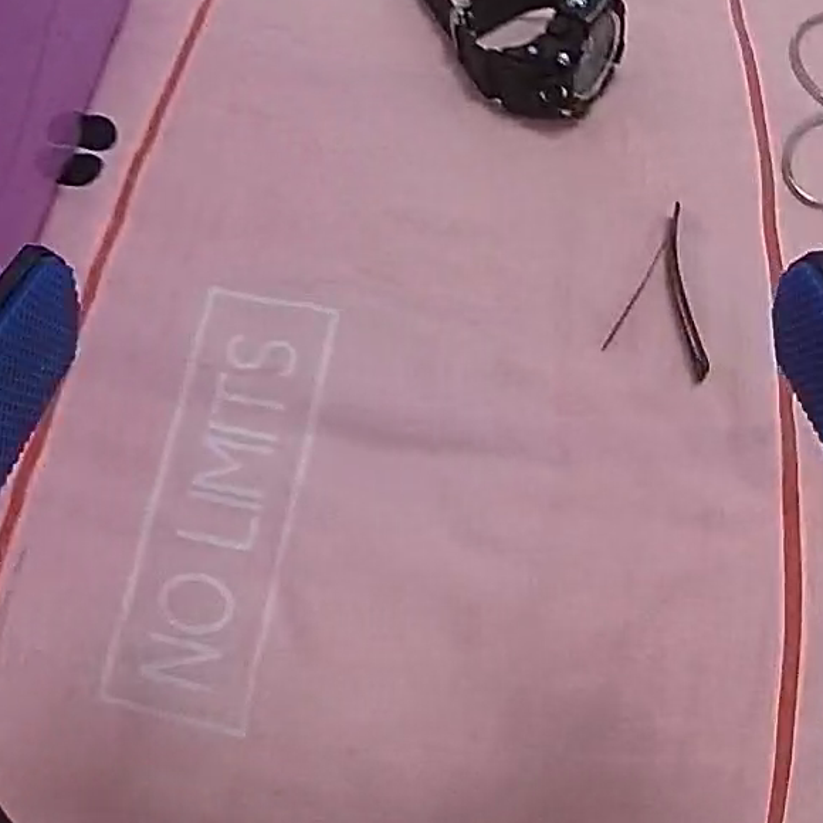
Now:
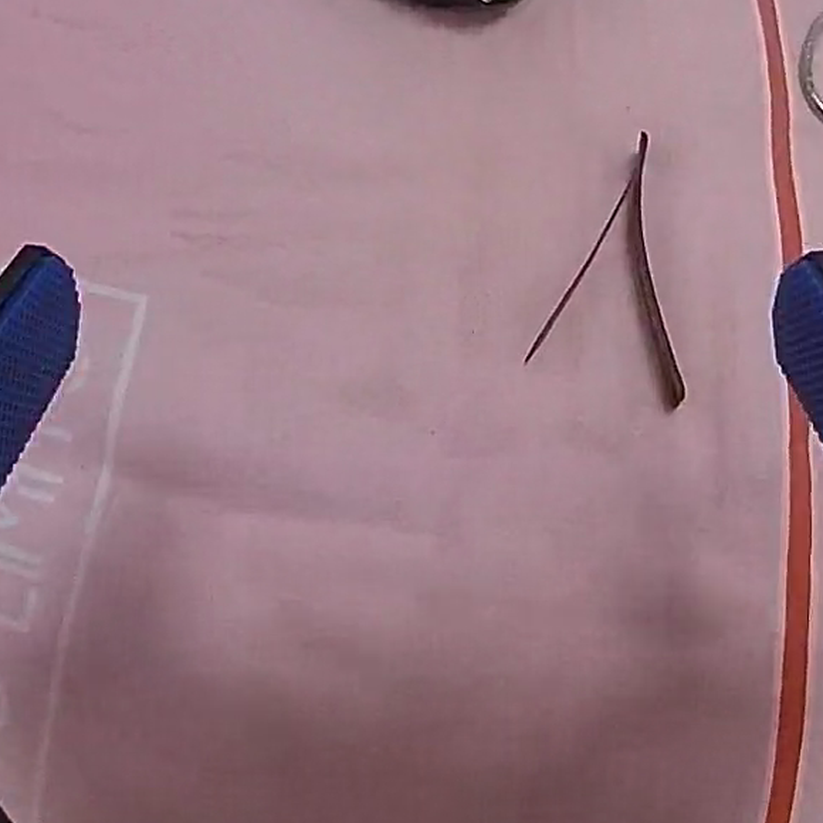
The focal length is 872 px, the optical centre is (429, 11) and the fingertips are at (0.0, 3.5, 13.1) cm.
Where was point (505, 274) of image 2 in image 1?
[584, 296]
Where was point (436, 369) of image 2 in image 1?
[542, 358]
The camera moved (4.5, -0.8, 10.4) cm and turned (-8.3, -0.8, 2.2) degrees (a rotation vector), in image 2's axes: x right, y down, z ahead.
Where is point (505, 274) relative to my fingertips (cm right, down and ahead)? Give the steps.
Match in image 1: (584, 296)
Lens distortion: too large to triangulate
Estimated depth: about 20.5 cm
Right of the camera: about 1.8 cm
Down from the camera: about 6.4 cm
Offset = (right, down, depth) - fingertips = (1.8, 6.4, 20.5) - (0.0, 3.5, 13.1) = (1.8, 2.9, 7.4) cm
Would closing now pinch that exact spot? no
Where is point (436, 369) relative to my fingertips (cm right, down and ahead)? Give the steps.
Match in image 1: (542, 358)
Lens distortion: significant, but it mostly cancels in the depth
Corrected for the turn = (542, 358) rotated by (8.3, 0.8, -2.2) degrees = (559, 215)
Parallax in y = 215 - 369 = -154 px
Pixels from centre = 215 - 11 = 204 px
Depth = (focal length * move down - pixels from centre * move ahead) / parallax = (872 * (-0.8) - 204 * 10.4) / (-154) = (-697.6 - 2121.6) / (-154) = -2819.2 / (-154) = 18.3 cm
Right of the camera: about 0.1 cm
Down from the camera: about 8.0 cm
Offset = (right, down, depth) - fingertips = (0.1, 8.0, 18.3) - (0.0, 3.5, 13.1) = (0.1, 4.5, 5.2) cm
Would closing now pinch that exact spot? no
